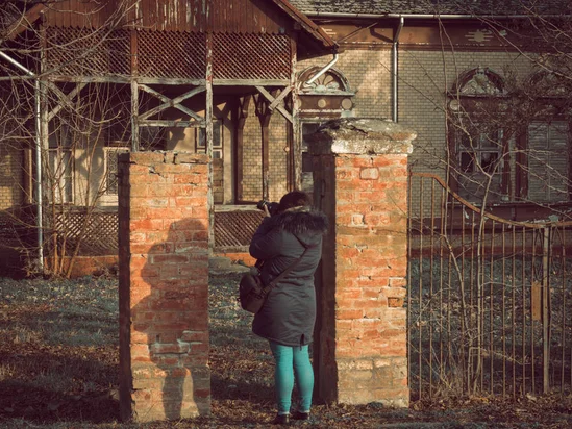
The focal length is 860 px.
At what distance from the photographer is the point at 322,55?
56.1ft

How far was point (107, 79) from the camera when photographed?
45.9 ft

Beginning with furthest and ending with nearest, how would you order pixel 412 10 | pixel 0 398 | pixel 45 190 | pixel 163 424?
pixel 412 10, pixel 45 190, pixel 0 398, pixel 163 424

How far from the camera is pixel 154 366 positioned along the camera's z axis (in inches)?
241

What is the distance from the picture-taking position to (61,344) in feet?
30.0

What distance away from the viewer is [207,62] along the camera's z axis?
48.5ft

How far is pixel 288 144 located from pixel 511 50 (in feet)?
17.2

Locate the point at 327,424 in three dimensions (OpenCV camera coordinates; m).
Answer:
(0.28, 1.43, 5.85)

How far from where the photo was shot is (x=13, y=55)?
14.6 m

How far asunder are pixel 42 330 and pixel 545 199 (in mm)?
12779

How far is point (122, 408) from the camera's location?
640 cm

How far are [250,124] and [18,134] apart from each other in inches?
190

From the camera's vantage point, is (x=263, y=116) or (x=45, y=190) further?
(x=263, y=116)

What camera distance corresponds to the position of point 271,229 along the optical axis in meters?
5.82

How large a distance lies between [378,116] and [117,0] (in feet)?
21.8

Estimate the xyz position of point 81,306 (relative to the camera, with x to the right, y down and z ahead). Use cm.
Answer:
(-278, 125, 1164)

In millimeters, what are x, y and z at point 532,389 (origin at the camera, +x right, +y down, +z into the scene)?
(1999, 1421, 6973)

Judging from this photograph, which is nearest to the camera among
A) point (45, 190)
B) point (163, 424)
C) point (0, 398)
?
point (163, 424)

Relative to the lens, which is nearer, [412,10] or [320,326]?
[320,326]

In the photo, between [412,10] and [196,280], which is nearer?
[196,280]

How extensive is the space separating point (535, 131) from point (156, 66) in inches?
350

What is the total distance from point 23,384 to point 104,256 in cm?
747

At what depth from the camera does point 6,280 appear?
14.5 meters
